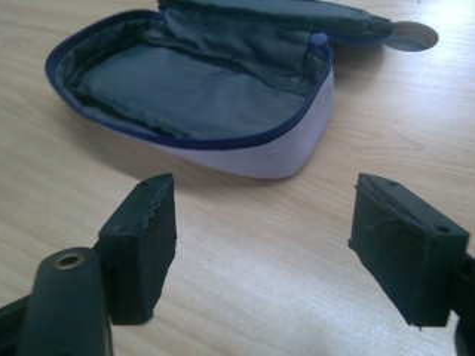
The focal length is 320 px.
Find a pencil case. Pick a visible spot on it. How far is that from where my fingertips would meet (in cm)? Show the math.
Where the fingertips would meet: pixel (262, 196), depth ~ 11.2 cm
Pencil case: pixel (201, 74), depth ~ 27.4 cm
Ahead = object depth - fingertip depth = 27.4 - 11.2 = 16.2 cm
Right of the fingertips ~ -3.9 cm
Down from the fingertips ~ -9.4 cm
Total distance = sqrt(ahead**2 + right**2 + down**2) = sqrt(16.2**2 + (-3.9)**2 + (-9.4)**2) = 19.1 cm
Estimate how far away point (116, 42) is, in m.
0.30
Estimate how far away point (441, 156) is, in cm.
20.5
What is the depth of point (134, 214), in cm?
7.7
